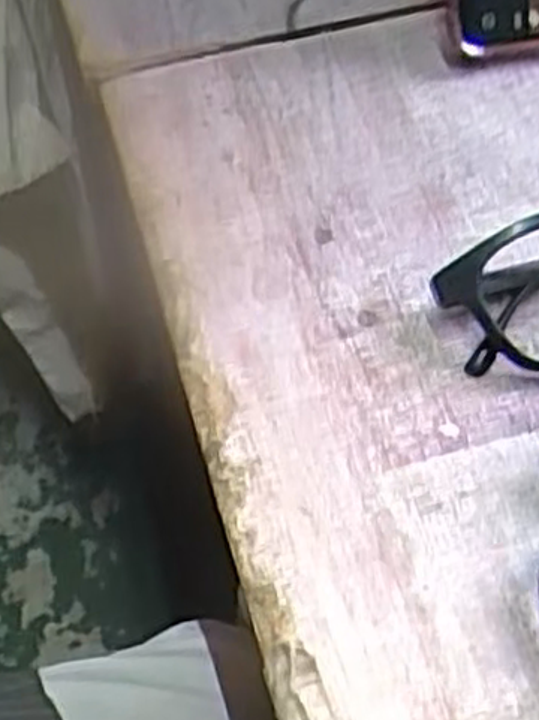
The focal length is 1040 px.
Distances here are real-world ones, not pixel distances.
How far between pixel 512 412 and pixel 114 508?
869 mm

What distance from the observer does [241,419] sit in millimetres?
323

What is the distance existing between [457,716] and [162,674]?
10.77 inches

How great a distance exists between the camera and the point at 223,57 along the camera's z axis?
416 millimetres

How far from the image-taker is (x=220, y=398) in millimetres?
328

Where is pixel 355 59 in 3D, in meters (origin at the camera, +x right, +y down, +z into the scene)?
(0.034, -0.113, 0.415)

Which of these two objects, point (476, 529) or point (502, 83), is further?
point (502, 83)

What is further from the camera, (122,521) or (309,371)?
(122,521)

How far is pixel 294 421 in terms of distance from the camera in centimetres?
32.2

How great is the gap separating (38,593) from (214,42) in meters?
0.797

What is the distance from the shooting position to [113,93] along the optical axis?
41.0 centimetres

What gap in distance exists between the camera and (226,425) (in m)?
0.323

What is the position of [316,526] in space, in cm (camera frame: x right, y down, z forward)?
(1.4, 4.9, 30.1)

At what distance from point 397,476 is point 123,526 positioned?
846 mm

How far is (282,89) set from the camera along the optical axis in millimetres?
407

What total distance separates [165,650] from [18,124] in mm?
268

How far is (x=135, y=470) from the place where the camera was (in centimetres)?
116.6

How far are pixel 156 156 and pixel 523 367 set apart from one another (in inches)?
6.03

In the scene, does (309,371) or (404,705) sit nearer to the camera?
(404,705)

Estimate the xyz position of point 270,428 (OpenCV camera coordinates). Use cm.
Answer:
(0.0, 2.2, 32.1)

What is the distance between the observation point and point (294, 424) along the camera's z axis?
0.322 m

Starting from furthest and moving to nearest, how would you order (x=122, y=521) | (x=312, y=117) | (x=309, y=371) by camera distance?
(x=122, y=521) > (x=312, y=117) > (x=309, y=371)

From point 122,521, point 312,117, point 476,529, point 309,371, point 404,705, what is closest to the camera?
point 404,705
